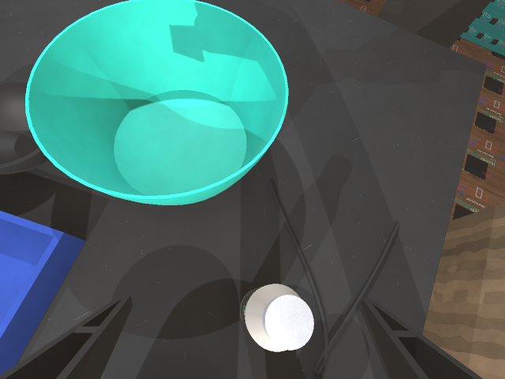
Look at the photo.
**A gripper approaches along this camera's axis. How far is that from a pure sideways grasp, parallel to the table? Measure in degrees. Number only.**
68

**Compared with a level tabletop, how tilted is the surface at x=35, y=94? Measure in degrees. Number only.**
81

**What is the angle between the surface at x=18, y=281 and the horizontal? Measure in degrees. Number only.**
0

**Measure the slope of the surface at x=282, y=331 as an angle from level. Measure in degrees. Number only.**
0

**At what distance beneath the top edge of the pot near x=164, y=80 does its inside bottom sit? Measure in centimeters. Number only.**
11.0

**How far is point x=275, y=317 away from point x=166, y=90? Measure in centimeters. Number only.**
34.9

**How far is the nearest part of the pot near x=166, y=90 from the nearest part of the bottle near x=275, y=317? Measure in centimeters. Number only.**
9.0

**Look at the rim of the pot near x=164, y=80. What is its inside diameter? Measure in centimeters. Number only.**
24.1

